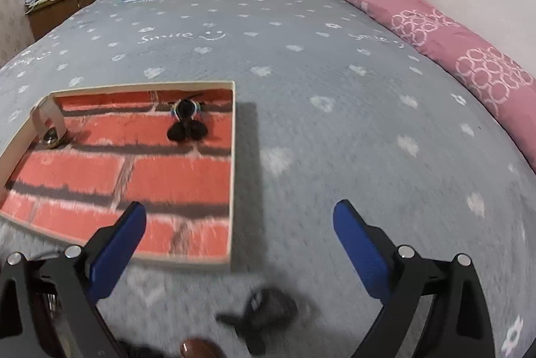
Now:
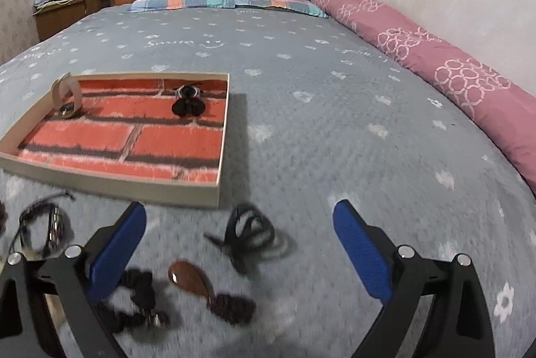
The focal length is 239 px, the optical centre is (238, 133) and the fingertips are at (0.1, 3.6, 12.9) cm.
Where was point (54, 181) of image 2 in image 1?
[44, 234]
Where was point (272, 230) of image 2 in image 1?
[293, 305]
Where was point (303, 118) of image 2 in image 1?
[324, 136]
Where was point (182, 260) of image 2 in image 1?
[194, 336]
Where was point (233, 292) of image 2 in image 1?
out of view
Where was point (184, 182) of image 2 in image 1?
[188, 254]
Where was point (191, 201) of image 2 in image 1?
[198, 266]
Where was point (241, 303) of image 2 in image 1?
out of view
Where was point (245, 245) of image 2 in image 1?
[263, 322]
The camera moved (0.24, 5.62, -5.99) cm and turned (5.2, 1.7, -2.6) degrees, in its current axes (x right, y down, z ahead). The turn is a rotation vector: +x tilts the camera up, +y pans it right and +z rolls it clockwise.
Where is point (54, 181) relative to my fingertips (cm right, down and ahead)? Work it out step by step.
In image 1: (44, 234)
Lens distortion: too large to triangulate
Depth by eye ≈ 20.7 cm
Right of the camera ≈ -20.9 cm
Down from the camera ≈ 5.4 cm
From the fingertips = (right, down, depth) - fingertips = (-20.9, 5.4, 20.7) - (0.1, 3.6, 12.9) = (-21.0, 1.8, 7.8) cm
Between the fingers? no
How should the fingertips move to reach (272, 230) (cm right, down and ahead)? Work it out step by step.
In image 1: (293, 305)
Lens distortion: too large to triangulate
Depth by eye ≈ 17.6 cm
Right of the camera ≈ 2.7 cm
Down from the camera ≈ 7.7 cm
From the fingertips = (right, down, depth) - fingertips = (2.7, 7.7, 17.6) - (0.1, 3.6, 12.9) = (2.6, 4.1, 4.7) cm
Between the fingers? no
